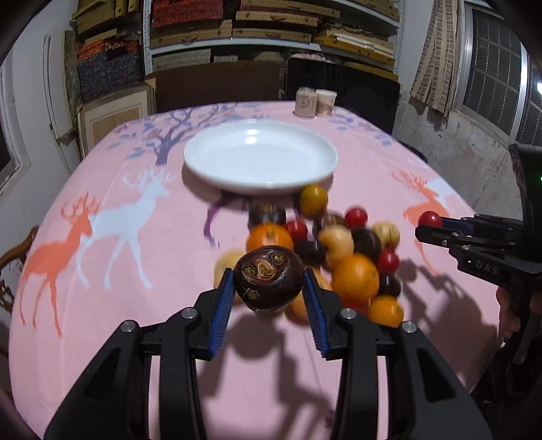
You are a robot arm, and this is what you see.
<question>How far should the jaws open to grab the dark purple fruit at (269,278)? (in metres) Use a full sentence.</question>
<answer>To fit around the dark purple fruit at (269,278), the fingers should spread 0.04m.</answer>
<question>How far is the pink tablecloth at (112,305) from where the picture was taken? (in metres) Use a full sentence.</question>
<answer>Seen from the camera, the pink tablecloth at (112,305) lies at a depth of 0.15m.</answer>
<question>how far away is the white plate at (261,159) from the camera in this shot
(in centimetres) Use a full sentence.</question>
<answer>The distance between the lens and the white plate at (261,159) is 35cm.</answer>
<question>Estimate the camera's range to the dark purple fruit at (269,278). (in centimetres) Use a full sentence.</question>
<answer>The camera sees the dark purple fruit at (269,278) at a depth of 10cm.</answer>
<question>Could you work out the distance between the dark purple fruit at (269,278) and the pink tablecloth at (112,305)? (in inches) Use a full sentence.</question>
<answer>Measured in 3D, the distance from the dark purple fruit at (269,278) to the pink tablecloth at (112,305) is 7in.</answer>
